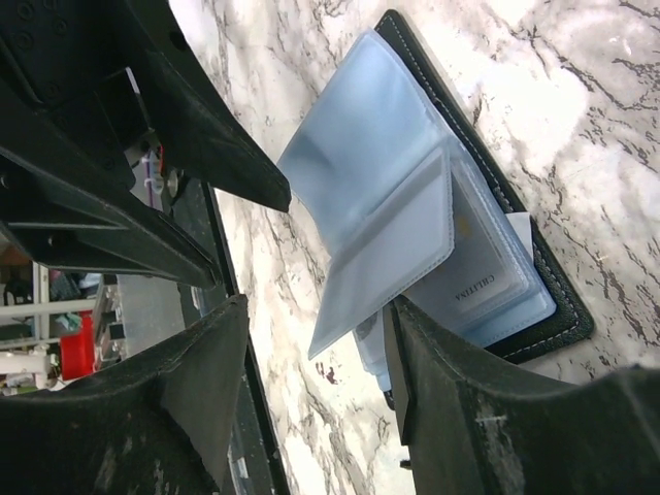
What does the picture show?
Black gripper fingers are next to an open wallet, light blue inside with a dark stitched edge, on a marble-patterned surface, with a cluttered room in the background.
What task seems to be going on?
The gripper seems to be handling or opening a wallet.
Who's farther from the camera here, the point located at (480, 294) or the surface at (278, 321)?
The surface at (278, 321) is more distant.
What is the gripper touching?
It appears to be touching the wallet's light blue flap.
